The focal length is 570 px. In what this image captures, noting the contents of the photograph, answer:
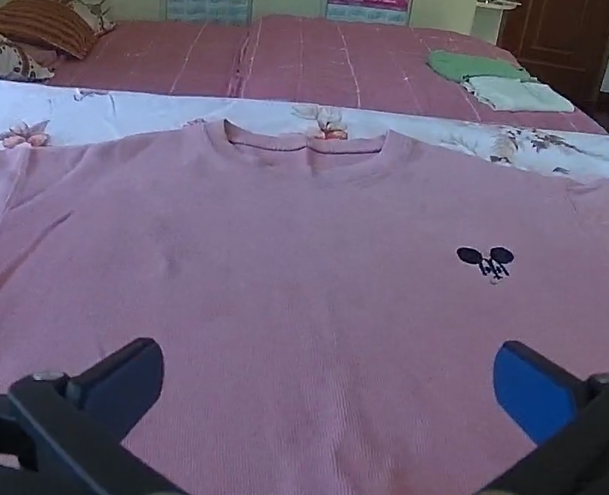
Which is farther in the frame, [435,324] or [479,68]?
[479,68]

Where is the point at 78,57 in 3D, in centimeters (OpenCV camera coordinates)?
(-67.8, -55.2, 151.6)

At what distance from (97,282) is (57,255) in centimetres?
3.7

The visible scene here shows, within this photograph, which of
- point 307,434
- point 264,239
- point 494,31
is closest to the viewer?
point 307,434

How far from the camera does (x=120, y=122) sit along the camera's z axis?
0.485 metres

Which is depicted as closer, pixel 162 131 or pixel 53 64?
pixel 162 131

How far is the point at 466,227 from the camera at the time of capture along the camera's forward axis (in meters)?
0.380

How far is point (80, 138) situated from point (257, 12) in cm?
215.5

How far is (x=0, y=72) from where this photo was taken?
1.195m

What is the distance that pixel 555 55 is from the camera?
300.4 cm

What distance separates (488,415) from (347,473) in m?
0.075

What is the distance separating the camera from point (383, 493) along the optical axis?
212mm

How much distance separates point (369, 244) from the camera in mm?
352

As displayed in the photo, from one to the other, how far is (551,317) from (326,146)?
23.9 cm

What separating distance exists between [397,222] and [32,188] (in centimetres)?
26.1

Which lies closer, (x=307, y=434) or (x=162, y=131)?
(x=307, y=434)

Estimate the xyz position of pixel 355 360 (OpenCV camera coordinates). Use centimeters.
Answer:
(2.4, 5.5, 27.2)

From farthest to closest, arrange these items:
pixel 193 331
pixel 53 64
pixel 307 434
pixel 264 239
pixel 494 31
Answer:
1. pixel 494 31
2. pixel 53 64
3. pixel 264 239
4. pixel 193 331
5. pixel 307 434

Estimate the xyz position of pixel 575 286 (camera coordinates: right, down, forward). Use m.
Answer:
(0.173, 0.027, 0.333)

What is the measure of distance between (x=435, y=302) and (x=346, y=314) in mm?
53

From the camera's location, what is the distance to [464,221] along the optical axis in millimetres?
387

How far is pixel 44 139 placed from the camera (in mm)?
445

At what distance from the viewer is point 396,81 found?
1.398 meters
